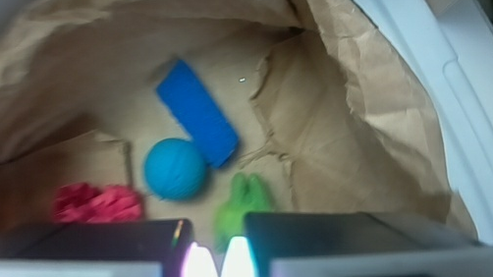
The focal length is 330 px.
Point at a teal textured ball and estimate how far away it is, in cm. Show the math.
Position in the image: (174, 162)
Opposite edges: (144, 169), (205, 169)
Apparent size = 205 - 144 = 61 px
True size ≈ 3.7 cm
Distance from the camera = focal length × true size / apparent size = 330 × 3.7 / 61 = 20.0 cm
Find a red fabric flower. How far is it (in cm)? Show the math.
Position in the image: (80, 201)
Opposite edges: (54, 202), (140, 202)
Apparent size = 140 - 54 = 86 px
True size ≈ 5.3 cm
Distance from the camera = focal length × true size / apparent size = 330 × 5.3 / 86 = 20.3 cm
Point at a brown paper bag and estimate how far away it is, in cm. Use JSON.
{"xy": [333, 118], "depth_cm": 21.4}
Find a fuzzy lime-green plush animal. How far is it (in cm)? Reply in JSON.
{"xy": [248, 192], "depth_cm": 20.0}
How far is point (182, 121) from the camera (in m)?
0.212
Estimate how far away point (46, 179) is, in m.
0.236
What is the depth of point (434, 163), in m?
0.112
